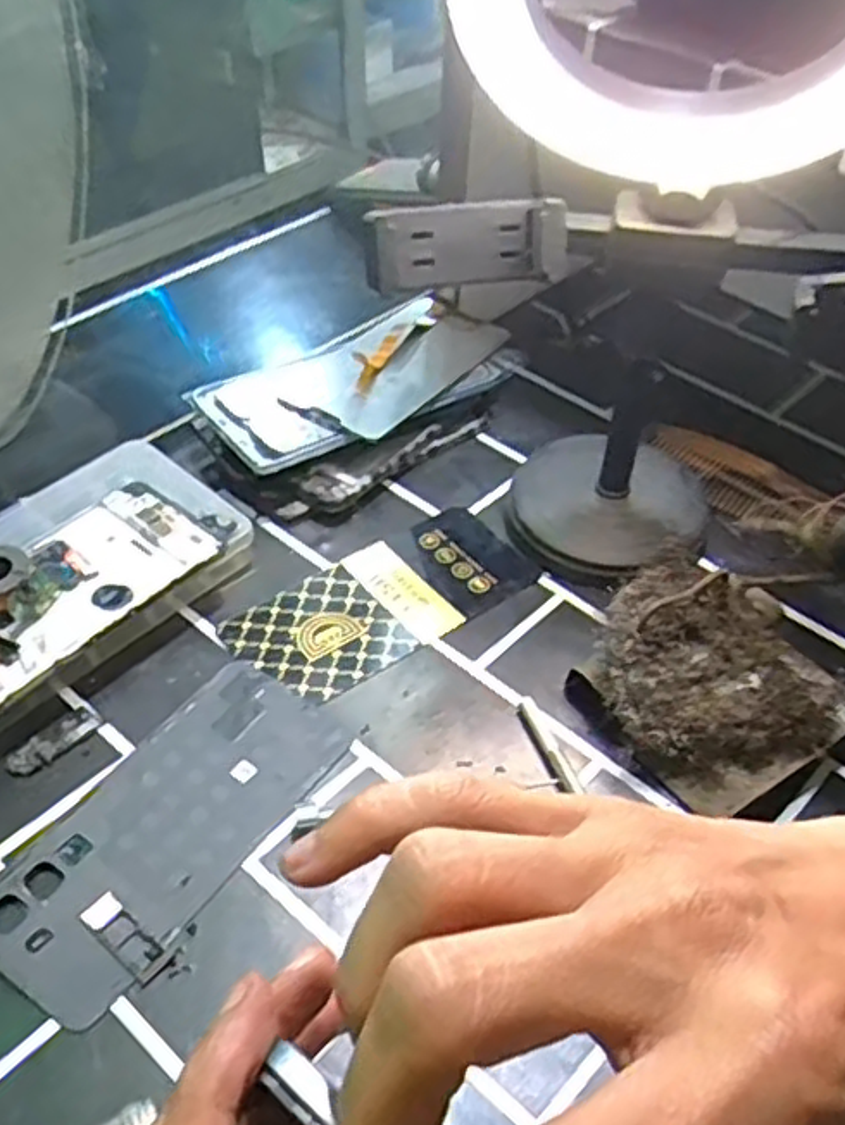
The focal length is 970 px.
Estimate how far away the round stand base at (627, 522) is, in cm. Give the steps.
Opposite edges: (507, 505), (708, 507)
Real size ≈ 10.8 cm
Apparent size = sqrt((708 - 507)^2 + (507 - 505)^2) = 201 px
Depth = focal length * real size / apparent size = 970 * 10.8 / 201 = 52.1 cm
